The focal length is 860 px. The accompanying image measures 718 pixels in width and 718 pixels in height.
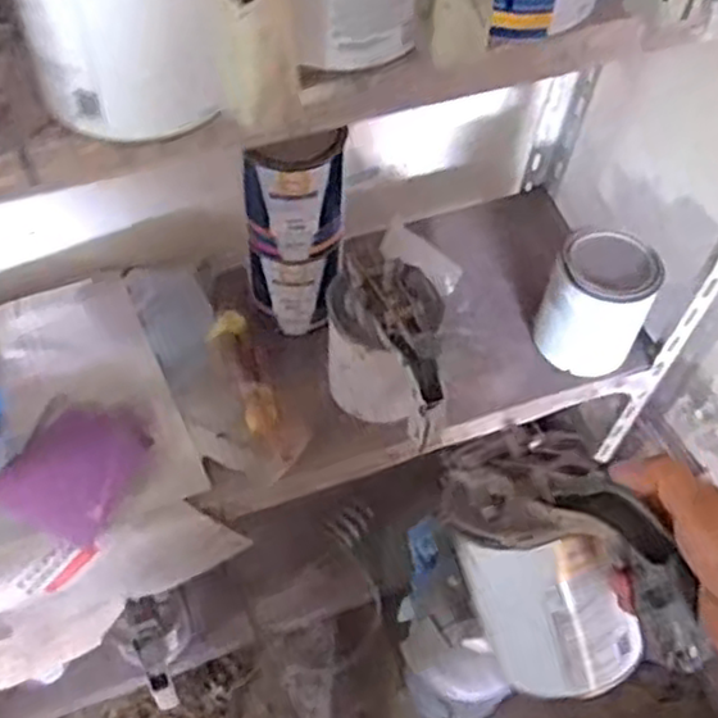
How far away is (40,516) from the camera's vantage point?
2.649ft

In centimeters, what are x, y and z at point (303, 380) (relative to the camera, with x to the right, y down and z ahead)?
(-6.3, 2.4, 96.1)

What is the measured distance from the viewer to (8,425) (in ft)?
2.945

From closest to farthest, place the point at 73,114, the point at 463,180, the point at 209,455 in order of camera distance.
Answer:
the point at 73,114
the point at 209,455
the point at 463,180

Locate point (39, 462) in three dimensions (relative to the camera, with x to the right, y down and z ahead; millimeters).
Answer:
(-326, 105, 860)

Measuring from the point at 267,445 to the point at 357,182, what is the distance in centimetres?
47.2

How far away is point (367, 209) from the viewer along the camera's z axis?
50.54 inches

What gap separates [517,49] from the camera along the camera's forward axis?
0.506 metres

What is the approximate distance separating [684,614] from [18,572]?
0.592 metres

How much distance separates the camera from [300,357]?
38.48 inches

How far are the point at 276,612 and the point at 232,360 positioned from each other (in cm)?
54.6

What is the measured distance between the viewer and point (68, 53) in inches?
15.60

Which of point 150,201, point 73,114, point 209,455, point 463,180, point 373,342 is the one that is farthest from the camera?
point 463,180

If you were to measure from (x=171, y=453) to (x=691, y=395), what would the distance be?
2.263ft

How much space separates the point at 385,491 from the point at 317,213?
2.029 ft

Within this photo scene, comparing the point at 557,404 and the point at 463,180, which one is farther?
the point at 463,180

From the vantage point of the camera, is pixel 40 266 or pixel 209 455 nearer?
pixel 209 455

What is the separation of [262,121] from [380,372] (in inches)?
22.05

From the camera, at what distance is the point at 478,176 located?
48.12 inches

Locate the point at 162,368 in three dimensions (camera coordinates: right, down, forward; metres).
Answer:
(-0.220, 0.011, 0.949)

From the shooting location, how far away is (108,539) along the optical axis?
2.714 feet

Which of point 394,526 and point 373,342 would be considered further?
point 394,526

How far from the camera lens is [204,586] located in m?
1.265
